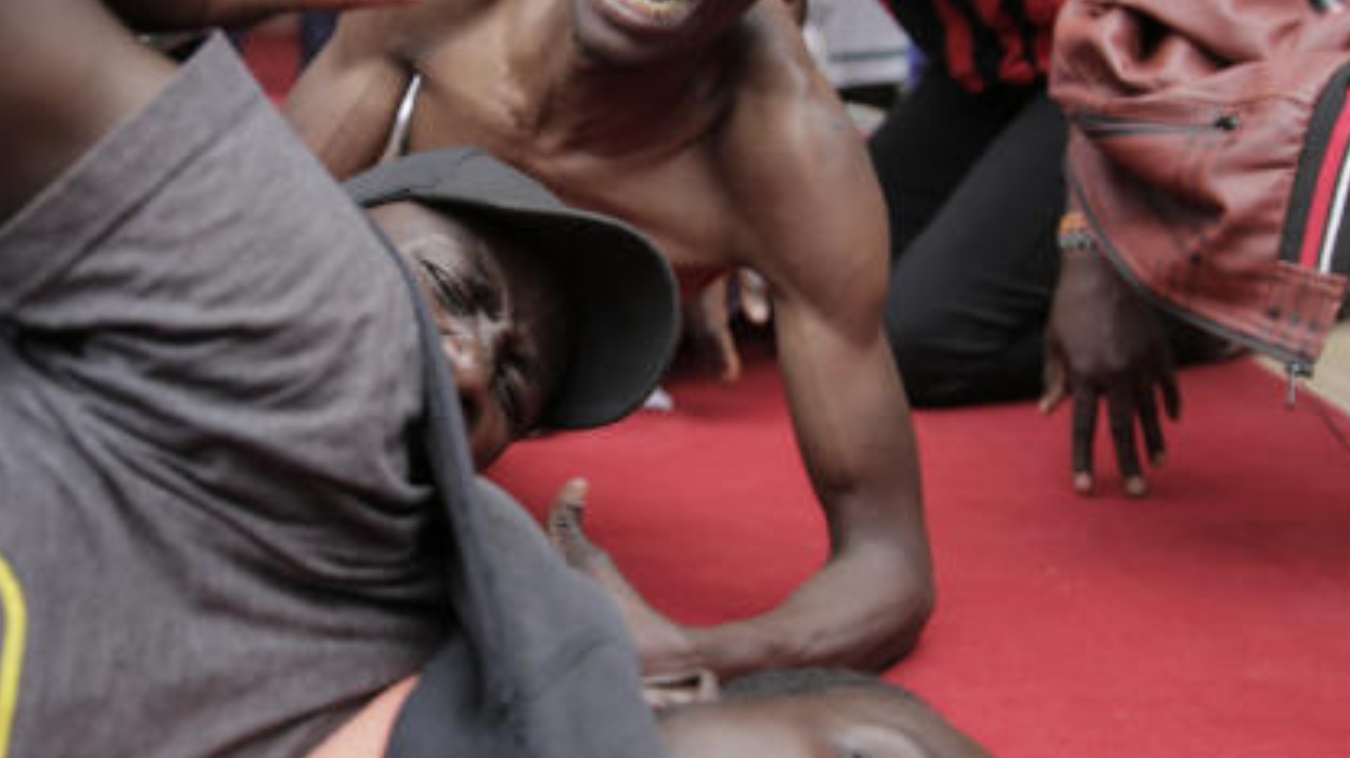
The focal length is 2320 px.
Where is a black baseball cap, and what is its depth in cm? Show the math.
Position in the image: (574, 255)
Edges: (424, 151), (661, 372)
Apparent size = √((661 − 424)² + (372 − 151)²) = 324 px
Physical size ≈ 20.8 cm
Distance = focal length × physical size ÷ apparent size = 2320 × 20.8 ÷ 324 = 148.9 cm
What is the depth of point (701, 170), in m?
2.04
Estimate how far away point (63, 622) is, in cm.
104.5
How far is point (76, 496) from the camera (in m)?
1.06
